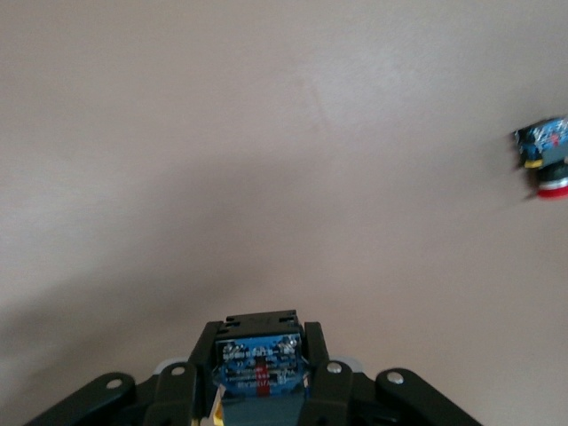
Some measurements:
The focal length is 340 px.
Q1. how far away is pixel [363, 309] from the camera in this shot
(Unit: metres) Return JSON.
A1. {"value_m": 0.39}

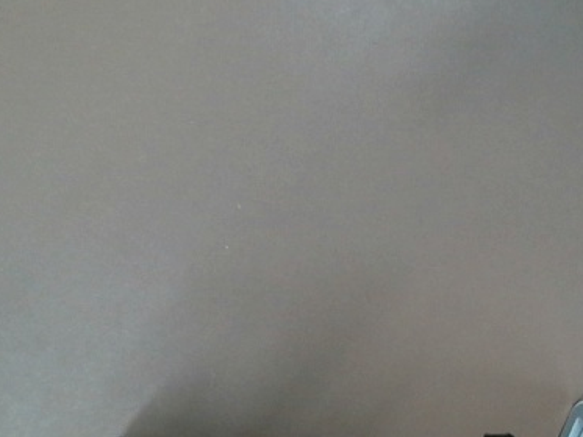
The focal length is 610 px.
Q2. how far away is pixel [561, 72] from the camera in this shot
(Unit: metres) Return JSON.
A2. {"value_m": 0.38}

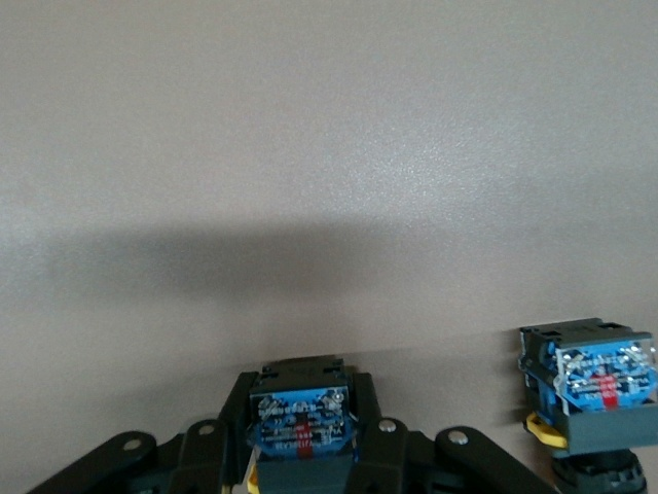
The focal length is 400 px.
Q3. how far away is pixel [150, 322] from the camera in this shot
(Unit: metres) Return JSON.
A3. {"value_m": 0.16}

